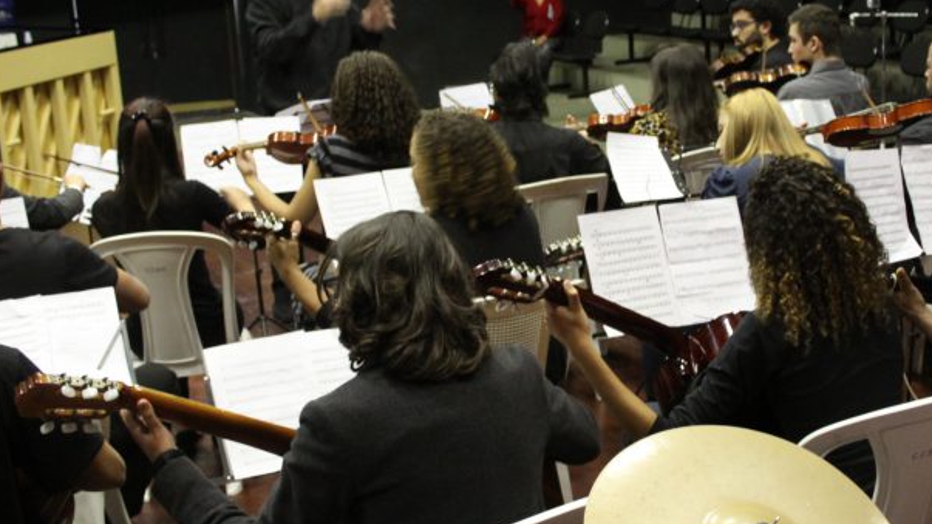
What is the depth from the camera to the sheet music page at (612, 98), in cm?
530.5
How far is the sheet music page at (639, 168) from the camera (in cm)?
427.3
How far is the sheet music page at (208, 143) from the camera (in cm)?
486.7
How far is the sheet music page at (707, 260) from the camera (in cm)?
328.3
